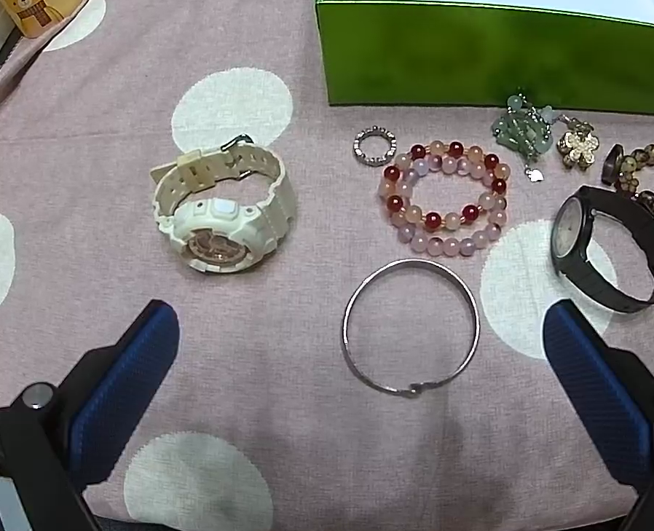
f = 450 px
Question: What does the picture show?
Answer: Watches, bracelets and other jewelry are laid out on a pinkish cloth with pale dots, in front of a gripper's two fingers.

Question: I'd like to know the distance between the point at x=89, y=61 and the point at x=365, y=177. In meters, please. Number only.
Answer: 0.221

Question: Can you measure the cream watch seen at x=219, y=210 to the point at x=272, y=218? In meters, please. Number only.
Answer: 0.025

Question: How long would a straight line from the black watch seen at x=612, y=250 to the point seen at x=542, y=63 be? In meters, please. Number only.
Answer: 0.103

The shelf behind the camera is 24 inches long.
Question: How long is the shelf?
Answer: 24 inches

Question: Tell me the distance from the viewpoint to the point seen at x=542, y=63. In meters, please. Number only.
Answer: 0.187

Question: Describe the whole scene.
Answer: A pinkish-gray cloth with large pale dots holds a cream watch, a black watch, a silver bangle, beaded bracelets and a few other trinkets. A shiny green box sits at the top right. Two black and blue gripper fingers reach in from the lower corners.

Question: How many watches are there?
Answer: Two watches

